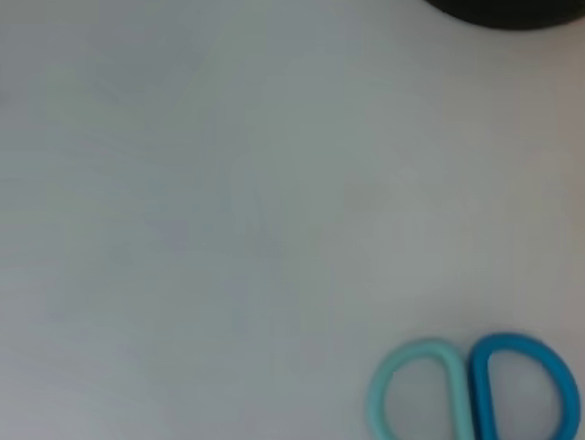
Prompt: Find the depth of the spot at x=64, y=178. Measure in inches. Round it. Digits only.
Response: 10

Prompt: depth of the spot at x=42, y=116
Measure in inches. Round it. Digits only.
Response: 11

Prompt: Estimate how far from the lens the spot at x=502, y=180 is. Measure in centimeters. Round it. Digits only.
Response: 26

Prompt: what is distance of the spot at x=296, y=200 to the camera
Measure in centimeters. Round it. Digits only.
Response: 26

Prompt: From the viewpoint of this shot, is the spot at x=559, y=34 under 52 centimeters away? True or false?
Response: True

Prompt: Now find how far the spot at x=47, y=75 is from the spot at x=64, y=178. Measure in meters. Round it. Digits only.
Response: 0.03

